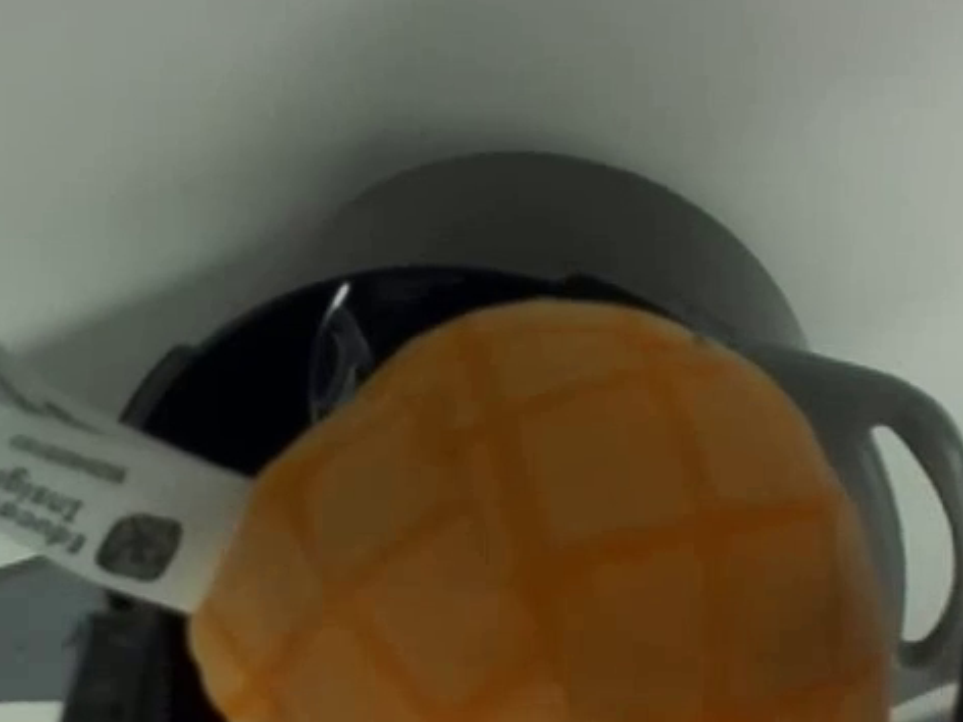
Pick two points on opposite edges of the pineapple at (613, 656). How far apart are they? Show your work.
Actual size ≈ 7.8 cm
Endpoints: (201, 671), (893, 647)
Size in pixels = √((893 - 201)² + (671 - 647)²) = 692 px
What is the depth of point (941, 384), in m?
0.28
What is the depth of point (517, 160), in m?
0.27
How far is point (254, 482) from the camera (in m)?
0.18
